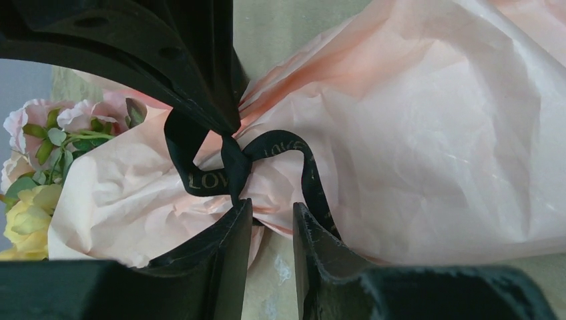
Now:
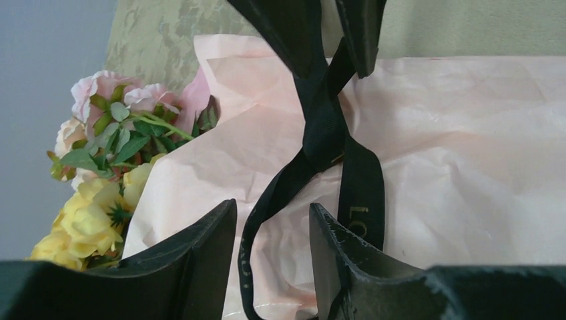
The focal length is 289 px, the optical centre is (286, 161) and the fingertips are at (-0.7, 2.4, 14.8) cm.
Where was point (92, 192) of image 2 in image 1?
[33, 196]
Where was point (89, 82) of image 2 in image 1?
[19, 113]
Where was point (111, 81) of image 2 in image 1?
[42, 108]
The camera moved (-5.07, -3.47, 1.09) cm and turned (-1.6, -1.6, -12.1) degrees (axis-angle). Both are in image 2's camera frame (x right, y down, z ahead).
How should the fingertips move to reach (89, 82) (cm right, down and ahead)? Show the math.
Same point in image 1: (19, 113)
Lens distortion: small
Corrected for the turn = (19, 113) rotated by (1.6, 1.6, 12.1) degrees = (48, 53)
Shift in x = 48 - 89 = -41 px
Pixels from centre = 48 - 286 = -238 px
Depth = (focal length · move right - pixels from centre · move ahead) / shift = (289 · (-5.07) - (-238) · 1.09) / (-41) = (-1465.23 - (-259.42)) / (-41) = -1205.81 / (-41) = 29.4 cm
Right of the camera ≈ -20.3 cm
Down from the camera ≈ -8.2 cm
From the fingertips = (right, down, depth) - fingertips = (-20.3, -8.2, 29.4) - (-0.7, 2.4, 14.8) = (-19.6, -10.6, 14.6) cm
Between the fingers? no
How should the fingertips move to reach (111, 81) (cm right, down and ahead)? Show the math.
Same point in image 1: (42, 108)
Lens distortion: small
Corrected for the turn = (42, 108) rotated by (1.6, 1.6, 12.1) degrees = (71, 52)
Shift in x = 71 - 111 = -40 px
Pixels from centre = 71 - 286 = -215 px
Depth = (focal length · move right - pixels from centre · move ahead) / shift = (289 · (-5.07) - (-215) · 1.09) / (-40) = (-1465.23 - (-234.35)) / (-40) = -1230.88 / (-40) = 30.8 cm
Right of the camera ≈ -19.0 cm
Down from the camera ≈ -8.6 cm
From the fingertips = (right, down, depth) - fingertips = (-19.0, -8.6, 30.8) - (-0.7, 2.4, 14.8) = (-18.3, -11.0, 16.0) cm
Between the fingers? no
